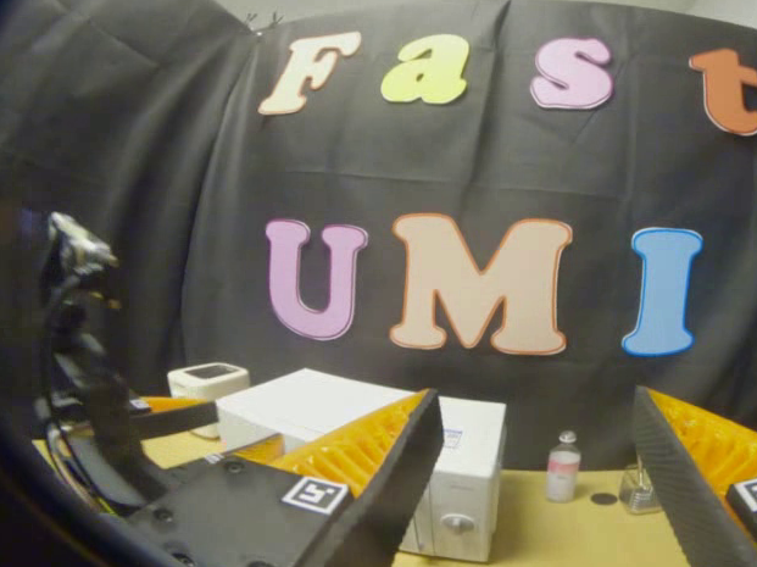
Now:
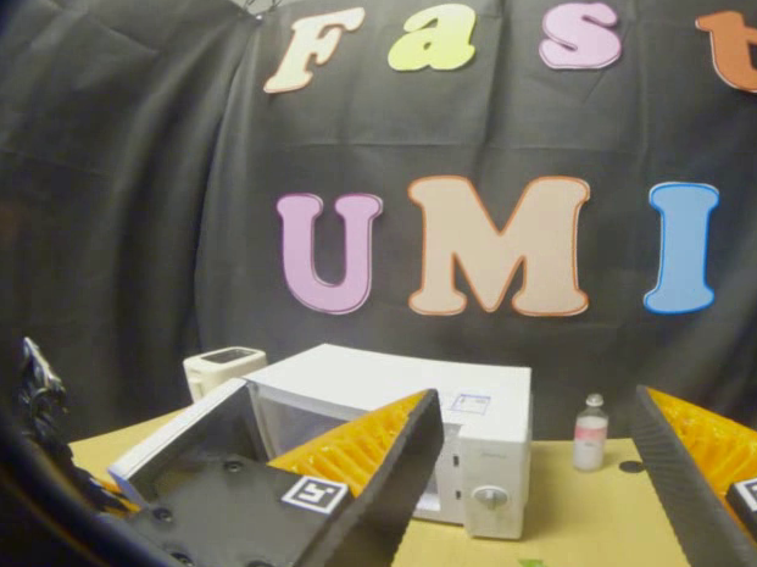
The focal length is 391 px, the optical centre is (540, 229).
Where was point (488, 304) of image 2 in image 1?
[467, 340]
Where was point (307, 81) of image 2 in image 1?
[301, 105]
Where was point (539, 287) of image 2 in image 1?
[518, 326]
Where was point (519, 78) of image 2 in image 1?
[509, 116]
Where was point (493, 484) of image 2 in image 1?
[460, 513]
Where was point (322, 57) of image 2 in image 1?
[317, 82]
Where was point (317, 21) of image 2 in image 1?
[314, 43]
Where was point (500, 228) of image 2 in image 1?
[481, 268]
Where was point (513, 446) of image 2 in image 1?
[481, 480]
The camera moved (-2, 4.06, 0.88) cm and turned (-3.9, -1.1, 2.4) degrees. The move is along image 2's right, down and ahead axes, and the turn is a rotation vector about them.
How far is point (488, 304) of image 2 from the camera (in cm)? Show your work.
Same point in image 1: (467, 340)
Lens distortion: too large to triangulate
Estimated depth ~ 77.9 cm
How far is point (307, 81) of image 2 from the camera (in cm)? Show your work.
Same point in image 1: (301, 105)
Lens distortion: too large to triangulate
Estimated depth ~ 83.6 cm
